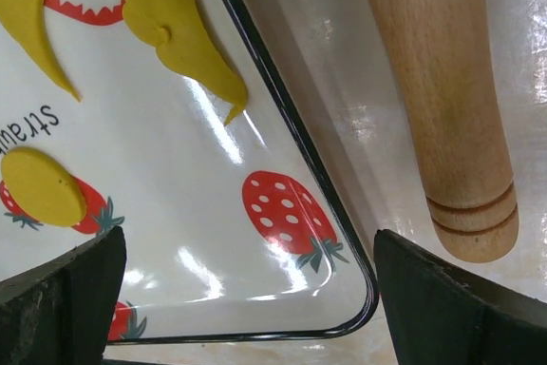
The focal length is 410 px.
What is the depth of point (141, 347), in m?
0.331
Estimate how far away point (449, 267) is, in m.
0.106
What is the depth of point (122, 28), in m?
0.163
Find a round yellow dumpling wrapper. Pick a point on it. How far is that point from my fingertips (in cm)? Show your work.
Where the fingertips would meet: pixel (249, 237), depth ≈ 14.9 cm
Round yellow dumpling wrapper: pixel (43, 187), depth ≈ 23.5 cm
Forward = object depth − fingertip depth = 23.5 − 14.9 = 8.6 cm
Right of the fingertips ≈ -12.1 cm
Down from the fingertips ≈ -1.6 cm
Straight-line distance = √(forward² + right² + down²) = √(8.6² + (-12.1)² + (-1.6)²) = 14.9 cm
